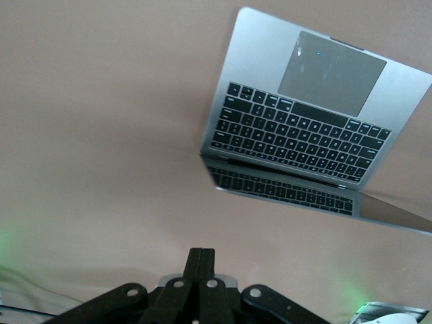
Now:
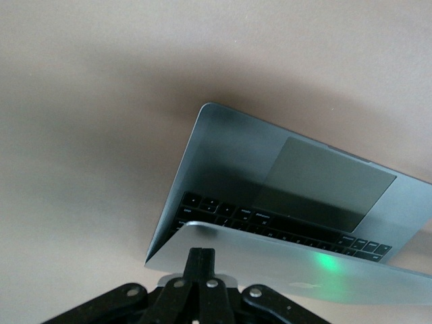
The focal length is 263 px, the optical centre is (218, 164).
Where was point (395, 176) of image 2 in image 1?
[385, 62]
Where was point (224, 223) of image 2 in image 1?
[258, 110]
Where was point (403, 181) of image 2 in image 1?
[392, 66]
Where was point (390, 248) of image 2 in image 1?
[390, 132]
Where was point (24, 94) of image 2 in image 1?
[123, 12]
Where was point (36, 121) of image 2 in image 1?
[129, 33]
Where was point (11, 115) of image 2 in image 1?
[114, 29]
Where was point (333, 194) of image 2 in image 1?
[338, 80]
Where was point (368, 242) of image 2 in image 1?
[372, 127]
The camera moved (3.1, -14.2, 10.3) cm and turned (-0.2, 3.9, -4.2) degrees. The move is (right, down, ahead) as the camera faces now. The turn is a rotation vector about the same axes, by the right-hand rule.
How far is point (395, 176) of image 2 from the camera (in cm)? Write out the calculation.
Same point in image 1: (385, 62)
Lens distortion: small
Without the rotation = (385, 62) rotated by (0.2, -3.9, 4.2) degrees = (368, 76)
Disparity in y = 76 - 176 = -100 px
Pixels from centre = 76 - 164 = -88 px
Depth = (focal length * move down - pixels from centre * move ahead) / disparity = (263 * (-14.2) - (-88) * 10.3) / (-100) = (-3734.6 - (-906.4)) / (-100) = -2828.2 / (-100) = 28.3 cm
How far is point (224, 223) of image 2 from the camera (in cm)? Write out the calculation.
Same point in image 1: (258, 110)
Lens distortion: small
Without the rotation = (258, 110) rotated by (0.2, -3.9, 4.2) degrees = (244, 112)
Disparity in y = 112 - 223 = -111 px
Pixels from centre = 112 - 164 = -52 px
Depth = (focal length * move down - pixels from centre * move ahead) / disparity = (263 * (-14.2) - (-52) * 10.3) / (-111) = (-3734.6 - (-535.6)) / (-111) = -3199 / (-111) = 28.8 cm
